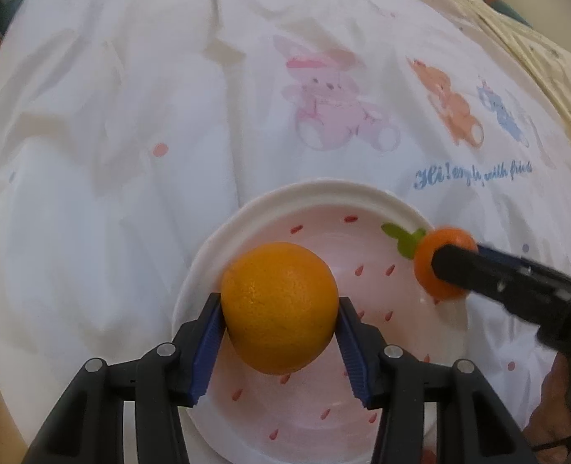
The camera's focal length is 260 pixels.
**Question:** Looking at this photo, what's the depth of the spot at pixel (218, 364)? Tell me briefly.
**Answer:** Maybe 5.0 inches.

**Question:** Let me know the depth of the spot at pixel (309, 178). Answer in a sentence.
**Answer:** It's roughly 7.0 inches from the lens.

**Question:** Between the spot at pixel (179, 289) and the spot at pixel (164, 373), which is further from where the shot was taken? Answer in a sentence.
**Answer:** The spot at pixel (179, 289) is more distant.

**Question:** How much distance lies between the spot at pixel (218, 364) and the spot at pixel (179, 289), point to point? Tell me briefly.
**Answer:** Best guess: 1.9 inches.

**Question:** Find out if the spot at pixel (198, 45) is farther than 3 inches from the camera
Return a boolean.
**Answer:** true

**Question:** At what distance from the camera does the spot at pixel (106, 298) appear? Answer in a sentence.
**Answer:** It's about 4.6 inches away.

**Question:** The spot at pixel (198, 45) and the spot at pixel (309, 178): distance? Answer in a sentence.
**Answer:** My estimate is 6.8 inches.

